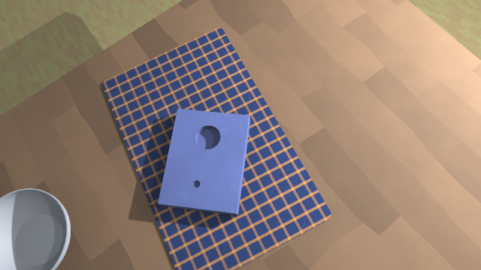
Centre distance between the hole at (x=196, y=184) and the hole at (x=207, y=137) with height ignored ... 0.07 metres
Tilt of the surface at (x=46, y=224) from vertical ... 90 deg
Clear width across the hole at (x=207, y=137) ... 0.04 metres
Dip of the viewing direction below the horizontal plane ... 70 deg
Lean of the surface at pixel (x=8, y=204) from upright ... 28 deg
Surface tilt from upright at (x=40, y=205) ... 46 deg
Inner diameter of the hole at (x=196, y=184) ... 0.01 metres
